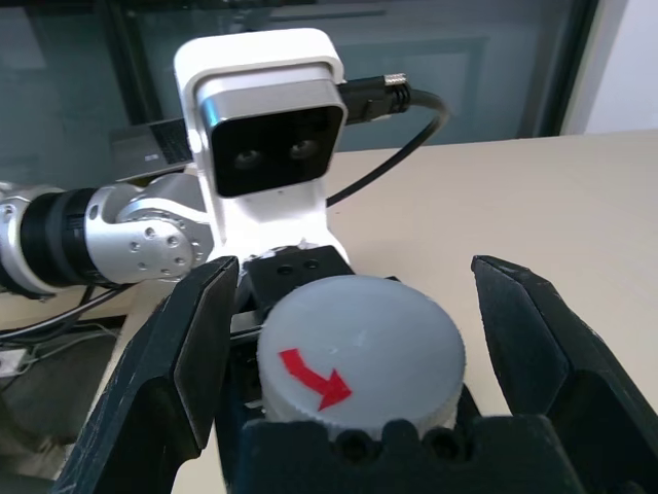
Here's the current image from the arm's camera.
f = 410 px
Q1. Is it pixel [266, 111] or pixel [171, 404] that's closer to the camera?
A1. pixel [171, 404]

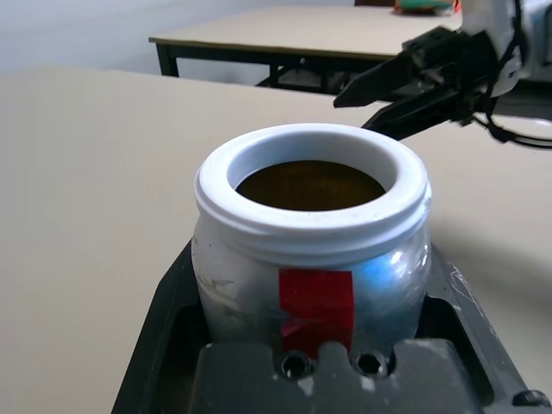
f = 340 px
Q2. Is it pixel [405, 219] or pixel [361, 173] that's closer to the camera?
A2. pixel [405, 219]

